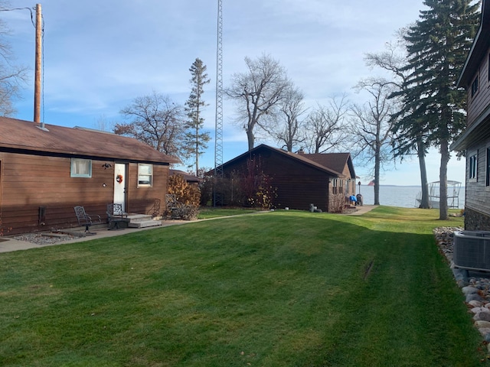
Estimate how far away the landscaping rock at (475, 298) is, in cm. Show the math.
Edge pixels: (465, 298), (482, 297)
True size: about 26.3 cm
Size in the image = sqrt((482 - 465)^2 + (298 - 297)^2) = 17 px
Focal length: about 360 px
Depth = focal length * true size / size in the image = 360 * 26.3 / 17 = 556.9 cm
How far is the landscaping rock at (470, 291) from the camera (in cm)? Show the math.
Edge pixels: (462, 292), (477, 288)
True size: about 25.6 cm
Size in the image = sqrt((477 - 462)^2 + (292 - 288)^2) = 16 px
Depth = focal length * true size / size in the image = 360 * 25.6 / 16 = 576.0 cm
